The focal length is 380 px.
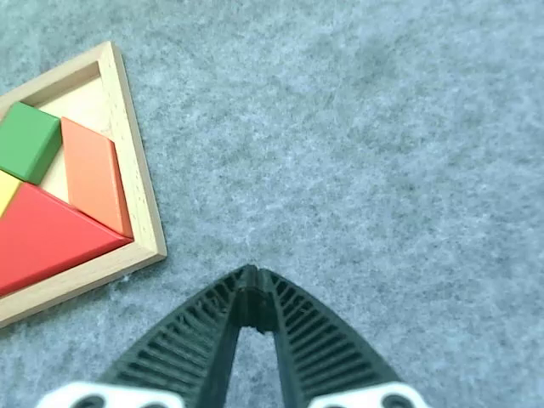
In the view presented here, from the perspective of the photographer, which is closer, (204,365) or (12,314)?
(204,365)

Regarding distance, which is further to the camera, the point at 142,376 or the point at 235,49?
the point at 235,49

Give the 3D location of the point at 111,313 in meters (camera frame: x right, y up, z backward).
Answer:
(-0.073, -0.047, -0.166)

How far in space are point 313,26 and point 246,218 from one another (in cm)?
9.5

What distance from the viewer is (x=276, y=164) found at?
0.17 meters

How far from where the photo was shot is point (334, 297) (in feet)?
0.47

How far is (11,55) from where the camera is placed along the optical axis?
0.23 meters

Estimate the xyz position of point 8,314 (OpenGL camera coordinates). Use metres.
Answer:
(-0.121, -0.049, -0.169)

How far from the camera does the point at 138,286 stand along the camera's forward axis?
0.17 meters

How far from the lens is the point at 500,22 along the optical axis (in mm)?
156

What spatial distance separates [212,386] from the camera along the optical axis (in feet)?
0.27

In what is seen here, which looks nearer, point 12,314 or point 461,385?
point 461,385

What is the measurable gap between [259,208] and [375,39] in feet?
0.30

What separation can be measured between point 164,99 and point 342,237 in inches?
4.42

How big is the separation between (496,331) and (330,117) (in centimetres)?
10.1

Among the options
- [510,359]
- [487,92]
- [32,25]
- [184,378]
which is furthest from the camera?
[32,25]

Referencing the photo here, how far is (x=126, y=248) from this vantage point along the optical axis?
16.3 cm

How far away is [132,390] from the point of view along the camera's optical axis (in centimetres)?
7.5

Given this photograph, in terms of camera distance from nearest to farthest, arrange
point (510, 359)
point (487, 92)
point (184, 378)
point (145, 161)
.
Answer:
point (184, 378) → point (510, 359) → point (487, 92) → point (145, 161)

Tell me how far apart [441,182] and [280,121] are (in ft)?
0.24

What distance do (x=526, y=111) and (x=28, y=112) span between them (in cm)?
22.8

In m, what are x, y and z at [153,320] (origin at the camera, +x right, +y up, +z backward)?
(-0.054, -0.048, -0.161)

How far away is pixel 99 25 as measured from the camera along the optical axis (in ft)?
0.71
